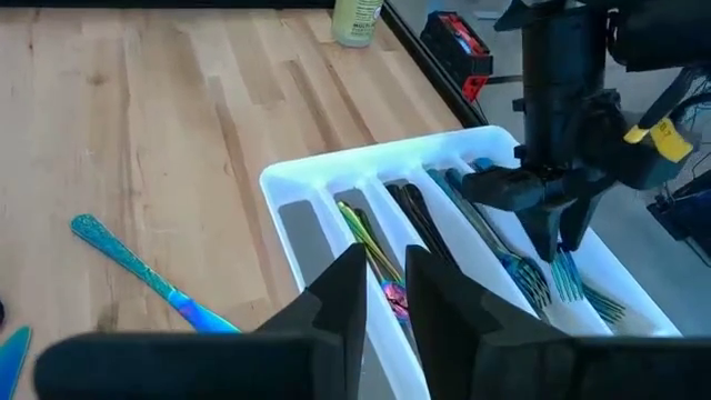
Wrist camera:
Q: how far is the rainbow spoon at pixel x=90, y=229 in front of gripper along the direction its pointing
In inches, please.
A: roughly 7.2 in
Q: Operator check: the rainbow spoon at pixel x=90, y=229 left or right of TCP?
A: left
